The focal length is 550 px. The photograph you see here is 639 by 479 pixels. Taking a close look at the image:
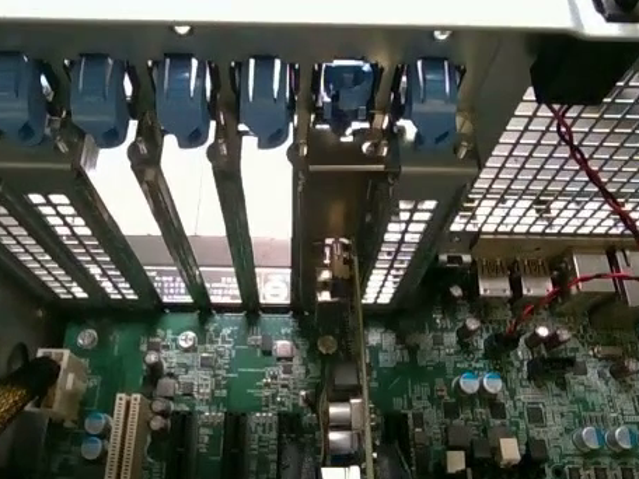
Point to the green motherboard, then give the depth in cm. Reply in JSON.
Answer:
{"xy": [578, 384], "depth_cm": 22.8}

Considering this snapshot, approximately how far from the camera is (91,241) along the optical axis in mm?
174

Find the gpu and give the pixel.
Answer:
[344,370]

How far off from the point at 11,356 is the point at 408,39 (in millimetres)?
177

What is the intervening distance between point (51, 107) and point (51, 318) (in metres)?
0.118

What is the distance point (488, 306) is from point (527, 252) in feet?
0.092

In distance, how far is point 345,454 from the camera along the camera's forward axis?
0.146 metres

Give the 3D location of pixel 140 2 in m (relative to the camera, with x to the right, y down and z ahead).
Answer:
(-0.034, -0.045, 0.104)

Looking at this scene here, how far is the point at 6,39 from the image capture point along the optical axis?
0.399 feet

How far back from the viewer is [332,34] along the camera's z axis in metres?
0.124

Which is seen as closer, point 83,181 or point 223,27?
point 223,27

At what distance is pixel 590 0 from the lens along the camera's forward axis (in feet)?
0.367

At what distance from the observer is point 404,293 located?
0.712 feet

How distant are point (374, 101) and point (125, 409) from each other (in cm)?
14.4

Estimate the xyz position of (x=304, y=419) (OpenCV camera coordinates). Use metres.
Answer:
(-0.006, 0.071, 0.216)

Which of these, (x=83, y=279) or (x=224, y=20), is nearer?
(x=224, y=20)

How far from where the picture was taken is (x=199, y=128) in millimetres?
133

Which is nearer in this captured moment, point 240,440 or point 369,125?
point 369,125

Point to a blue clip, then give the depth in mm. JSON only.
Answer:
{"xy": [346, 90], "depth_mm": 137}

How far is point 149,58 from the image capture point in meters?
0.130
